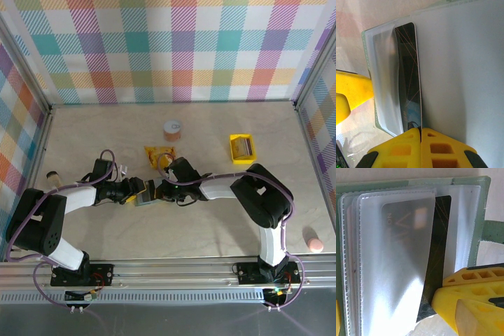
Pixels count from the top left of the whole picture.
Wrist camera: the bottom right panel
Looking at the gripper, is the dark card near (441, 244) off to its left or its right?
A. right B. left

A

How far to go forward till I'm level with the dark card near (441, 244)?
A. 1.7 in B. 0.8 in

A

